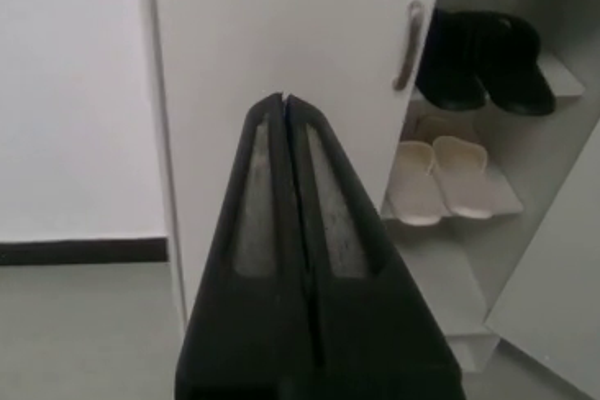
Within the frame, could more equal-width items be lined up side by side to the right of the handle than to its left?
No
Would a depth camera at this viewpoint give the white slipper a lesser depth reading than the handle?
No
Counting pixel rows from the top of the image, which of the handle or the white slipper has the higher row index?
The white slipper
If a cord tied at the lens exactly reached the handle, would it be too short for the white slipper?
Yes
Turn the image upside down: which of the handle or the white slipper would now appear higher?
The white slipper
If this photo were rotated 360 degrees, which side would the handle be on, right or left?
Right
